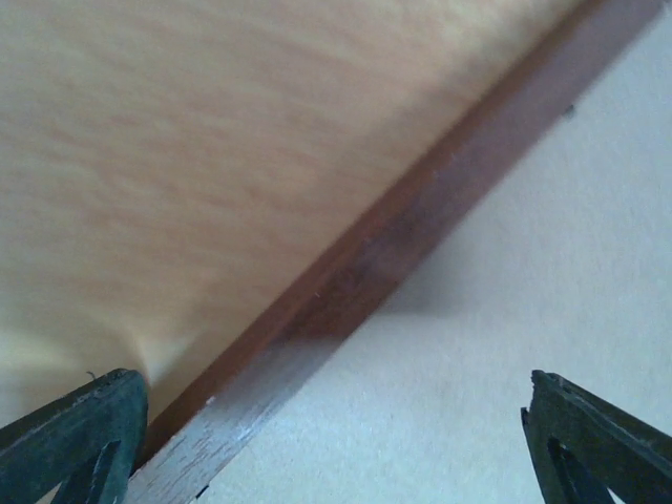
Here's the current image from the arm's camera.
Input: Estimate how far from the lens pixel 517,142 is.
Output: Approx. 11.5 cm.
Input: Between pixel 228,434 and pixel 559,59, how far is it?
Output: Approx. 13.4 cm.
Input: I'm trying to tell which is farther from the camera, pixel 228,434 or pixel 595,361.
Output: Pixel 595,361.
